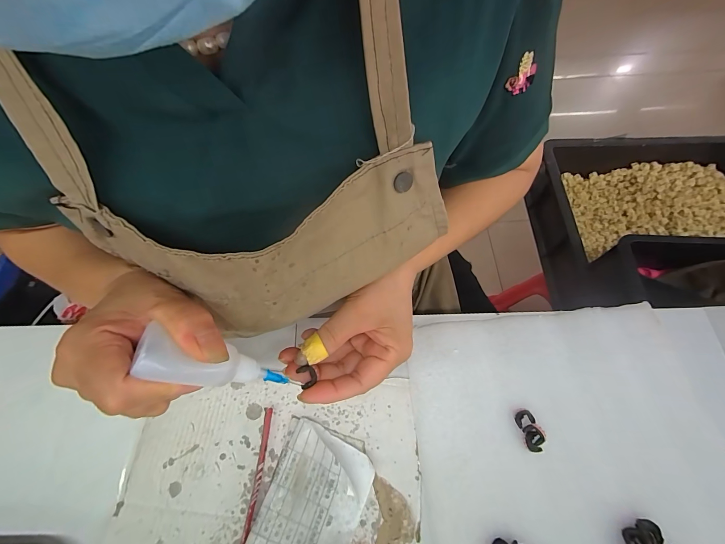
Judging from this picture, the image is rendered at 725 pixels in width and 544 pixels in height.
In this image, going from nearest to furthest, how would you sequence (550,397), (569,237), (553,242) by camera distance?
1. (550,397)
2. (569,237)
3. (553,242)

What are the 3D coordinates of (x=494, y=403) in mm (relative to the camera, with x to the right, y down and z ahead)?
(115, 114, 273)

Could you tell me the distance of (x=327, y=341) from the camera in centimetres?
22.7

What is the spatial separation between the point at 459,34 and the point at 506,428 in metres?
0.287

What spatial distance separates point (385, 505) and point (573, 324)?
0.773ft

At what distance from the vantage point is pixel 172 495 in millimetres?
250

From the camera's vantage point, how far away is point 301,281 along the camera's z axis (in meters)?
0.201

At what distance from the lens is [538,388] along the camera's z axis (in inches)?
10.87

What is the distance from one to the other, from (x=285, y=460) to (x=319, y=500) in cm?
4.0

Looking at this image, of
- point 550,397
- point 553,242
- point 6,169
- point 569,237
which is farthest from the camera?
point 553,242

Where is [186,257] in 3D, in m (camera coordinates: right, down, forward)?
(-0.090, -0.007, 0.160)

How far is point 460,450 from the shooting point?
10.20 inches

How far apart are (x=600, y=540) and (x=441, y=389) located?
0.505ft

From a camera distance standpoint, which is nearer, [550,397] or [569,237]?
[550,397]

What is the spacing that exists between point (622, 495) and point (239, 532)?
0.988 feet

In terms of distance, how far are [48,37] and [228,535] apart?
30.7 cm

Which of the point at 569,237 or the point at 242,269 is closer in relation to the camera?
the point at 242,269

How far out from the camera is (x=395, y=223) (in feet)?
0.679

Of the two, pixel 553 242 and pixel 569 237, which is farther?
pixel 553 242

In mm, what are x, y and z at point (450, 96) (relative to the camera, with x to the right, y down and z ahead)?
(52, -105, 187)

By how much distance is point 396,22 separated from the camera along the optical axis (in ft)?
0.486

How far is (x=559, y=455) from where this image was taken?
0.259 m

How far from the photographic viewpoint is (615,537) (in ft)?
0.780
